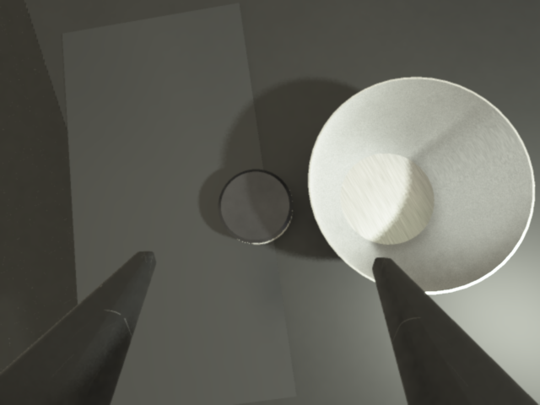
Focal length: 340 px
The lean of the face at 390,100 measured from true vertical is 18 deg.
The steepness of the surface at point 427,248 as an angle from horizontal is 60 deg.
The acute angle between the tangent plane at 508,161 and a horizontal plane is 76 deg.
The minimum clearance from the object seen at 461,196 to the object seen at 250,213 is 3 cm.
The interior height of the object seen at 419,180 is 10 cm.
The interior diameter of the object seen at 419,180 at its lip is 19 cm.
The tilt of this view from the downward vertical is 9 deg.
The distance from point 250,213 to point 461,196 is 23 cm.
